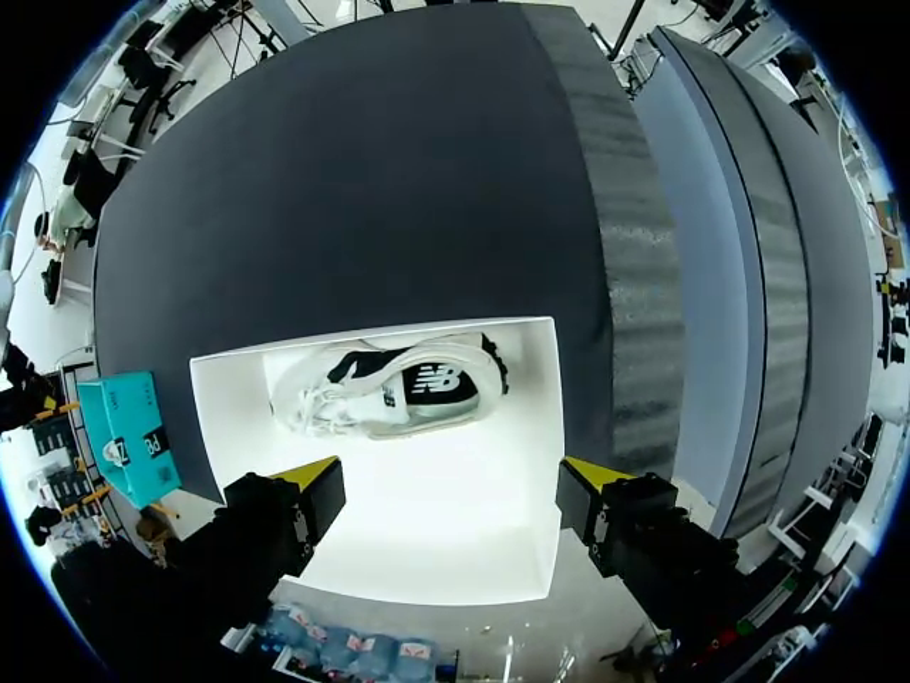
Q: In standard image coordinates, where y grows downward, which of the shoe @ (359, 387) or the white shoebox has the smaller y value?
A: The shoe
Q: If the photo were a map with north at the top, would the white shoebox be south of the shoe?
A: Yes
